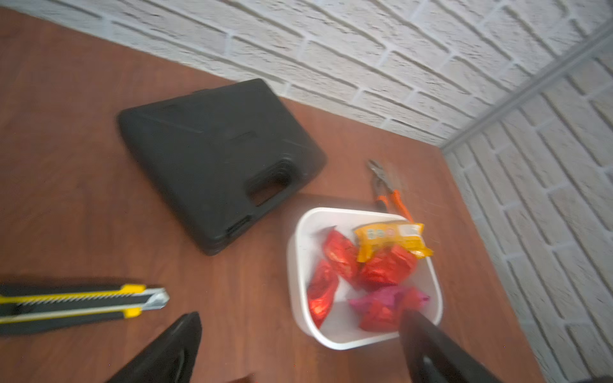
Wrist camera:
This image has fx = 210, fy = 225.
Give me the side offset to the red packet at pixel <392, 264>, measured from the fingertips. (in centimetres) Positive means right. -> 14.0
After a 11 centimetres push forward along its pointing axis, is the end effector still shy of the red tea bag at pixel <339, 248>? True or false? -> true
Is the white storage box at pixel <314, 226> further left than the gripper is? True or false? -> false
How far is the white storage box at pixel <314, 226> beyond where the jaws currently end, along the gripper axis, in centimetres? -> 21.7
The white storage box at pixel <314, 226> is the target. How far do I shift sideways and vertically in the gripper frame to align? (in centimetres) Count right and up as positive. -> 1.8, -10.4
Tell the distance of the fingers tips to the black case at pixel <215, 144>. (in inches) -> 9.8
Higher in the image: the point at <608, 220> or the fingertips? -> the point at <608, 220>
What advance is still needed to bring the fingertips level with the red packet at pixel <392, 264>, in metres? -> 0.188
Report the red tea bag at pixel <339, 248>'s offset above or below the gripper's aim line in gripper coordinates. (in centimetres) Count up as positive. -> -13.7
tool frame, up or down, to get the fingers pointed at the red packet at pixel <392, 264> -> down
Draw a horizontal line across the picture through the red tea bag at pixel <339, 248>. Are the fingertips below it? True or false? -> true
